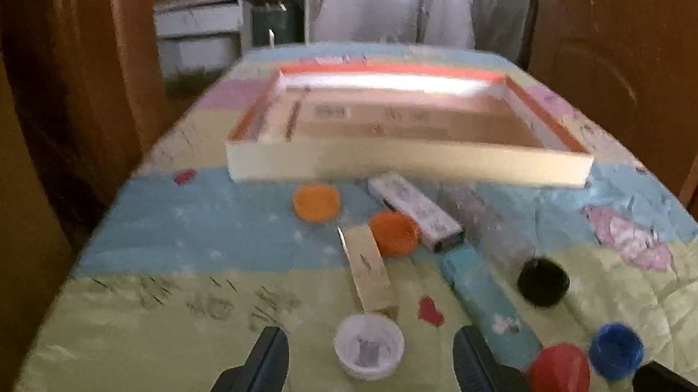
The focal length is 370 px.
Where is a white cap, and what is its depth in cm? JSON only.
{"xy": [368, 343], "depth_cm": 16.6}
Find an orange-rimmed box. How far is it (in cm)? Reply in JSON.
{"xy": [358, 119], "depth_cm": 35.7}
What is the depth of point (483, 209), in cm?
22.9
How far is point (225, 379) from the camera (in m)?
0.09
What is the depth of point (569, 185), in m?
0.29
